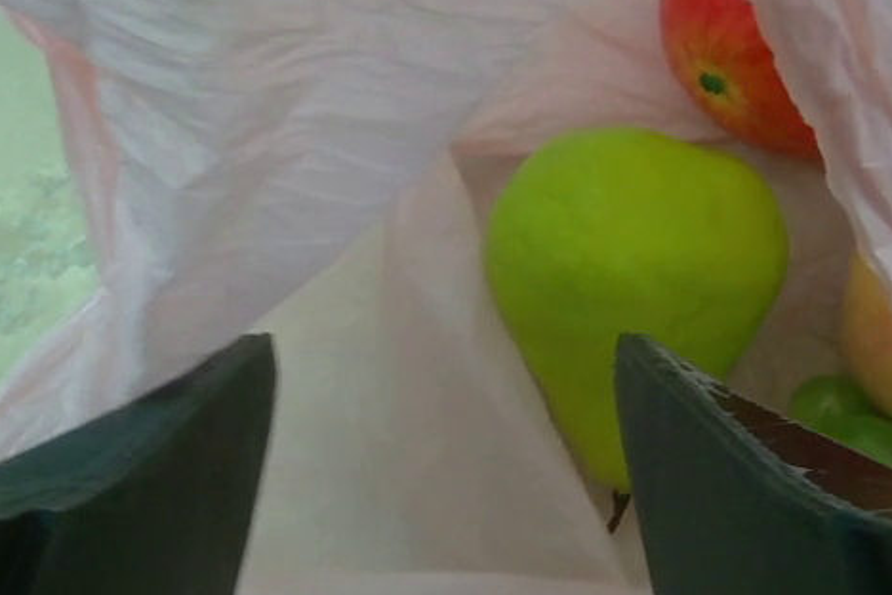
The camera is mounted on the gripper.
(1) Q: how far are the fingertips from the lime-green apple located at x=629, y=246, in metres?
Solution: My estimate: 0.076 m.
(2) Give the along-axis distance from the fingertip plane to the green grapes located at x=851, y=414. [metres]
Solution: About 0.020 m.
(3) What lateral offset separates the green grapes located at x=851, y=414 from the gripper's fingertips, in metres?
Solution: Roughly 0.100 m right.
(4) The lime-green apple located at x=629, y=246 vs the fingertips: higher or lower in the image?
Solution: The lime-green apple located at x=629, y=246 is higher in the image.
